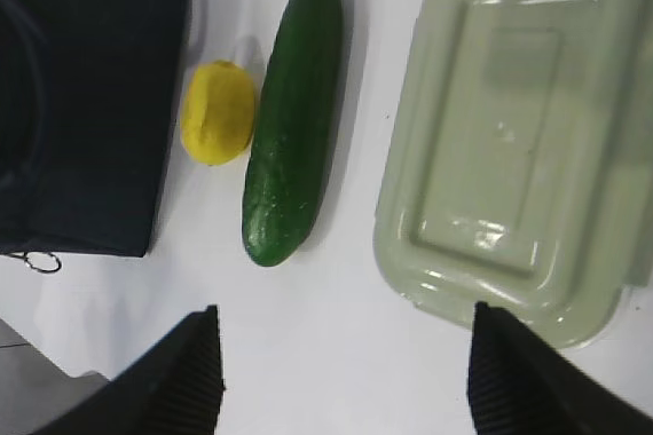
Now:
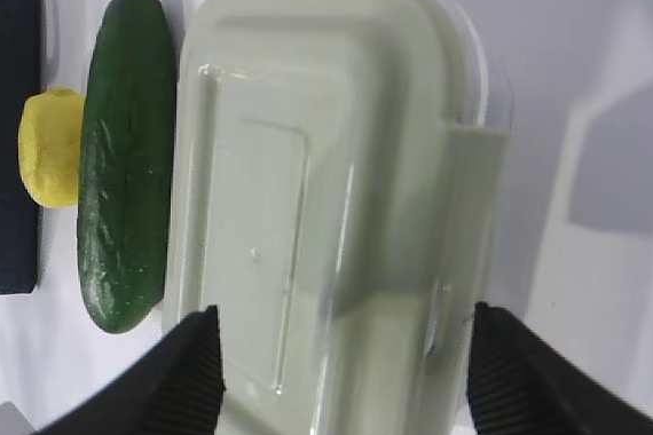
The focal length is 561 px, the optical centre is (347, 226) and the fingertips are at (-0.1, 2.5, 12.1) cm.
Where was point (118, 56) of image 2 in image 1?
[308, 24]
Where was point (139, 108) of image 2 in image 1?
[320, 69]
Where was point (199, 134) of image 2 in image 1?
[449, 44]
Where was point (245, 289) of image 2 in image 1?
[488, 158]
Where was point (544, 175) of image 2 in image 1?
out of view
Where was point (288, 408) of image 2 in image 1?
[527, 240]
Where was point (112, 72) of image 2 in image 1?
[300, 39]
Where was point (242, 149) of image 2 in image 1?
[493, 51]
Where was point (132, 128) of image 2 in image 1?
[313, 85]
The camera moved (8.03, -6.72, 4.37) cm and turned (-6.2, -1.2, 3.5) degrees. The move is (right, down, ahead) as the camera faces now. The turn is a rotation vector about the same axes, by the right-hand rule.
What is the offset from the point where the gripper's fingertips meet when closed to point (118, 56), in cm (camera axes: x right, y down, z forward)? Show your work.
Same point in image 1: (308, 24)
Lens distortion: small
Without the rotation = (308, 24) rotated by (6.2, 1.2, -3.5) degrees = (304, -45)
Shift in x = 304 − 118 = 186 px
Pixels from centre = 304 − 347 = -43 px
Depth = (focal length × move right − pixels from centre × move ahead) / shift = (561 × 8.03 − (-43) × 4.37) / 186 = (4504.83 − (-187.91)) / 186 = 4692.74 / 186 = 25.2 cm
Right of the camera = (x − centre x) × depth / focal length = (118 − 347) × 25.2 / 561 = -10.3 cm
Down from the camera = (y − centre y) × depth / focal length = (56 − 226) × 25.2 / 561 = -7.6 cm
From the fingertips = (right, down, depth) − fingertips = (-10.3, -7.6, 25.2) − (-0.1, 2.5, 12.1) = (-10.2, -10.1, 13.1) cm
Between the fingers? no
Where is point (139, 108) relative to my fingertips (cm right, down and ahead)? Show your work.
Same point in image 1: (320, 69)
Lens distortion: small
Without the rotation = (320, 69) rotated by (6.2, 1.2, -3.5) degrees = (319, 3)
Shift in x = 319 − 139 = 180 px
Pixels from centre = 319 − 347 = -28 px
Depth = (focal length × move right − pixels from centre × move ahead) / shift = (561 × 8.03 − (-28) × 4.37) / 180 = (4504.83 − (-122.36)) / 180 = 4627.19 / 180 = 25.7 cm
Right of the camera = (x − centre x) × depth / focal length = (139 − 347) × 25.7 / 561 = -9.5 cm
Down from the camera = (y − centre y) × depth / focal length = (108 − 226) × 25.7 / 561 = -5.4 cm
From the fingertips = (right, down, depth) − fingertips = (-9.5, -5.4, 25.7) − (-0.1, 2.5, 12.1) = (-9.4, -7.9, 13.6) cm
Between the fingers? no
